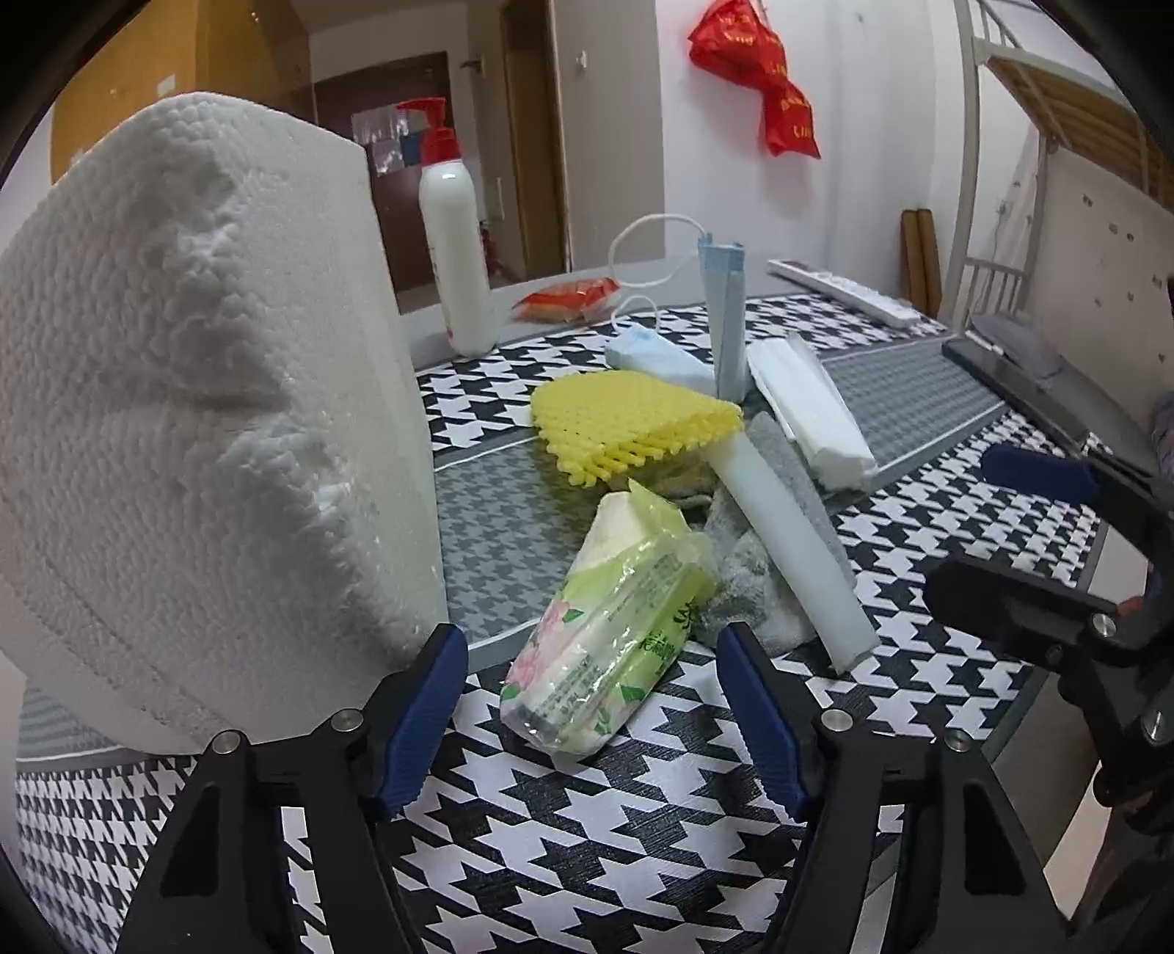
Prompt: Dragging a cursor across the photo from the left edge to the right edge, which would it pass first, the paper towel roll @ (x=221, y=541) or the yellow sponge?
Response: The paper towel roll

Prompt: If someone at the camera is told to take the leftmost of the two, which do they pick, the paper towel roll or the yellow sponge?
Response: The paper towel roll

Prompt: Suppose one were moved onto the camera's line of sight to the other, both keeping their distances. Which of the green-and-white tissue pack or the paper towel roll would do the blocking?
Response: The paper towel roll

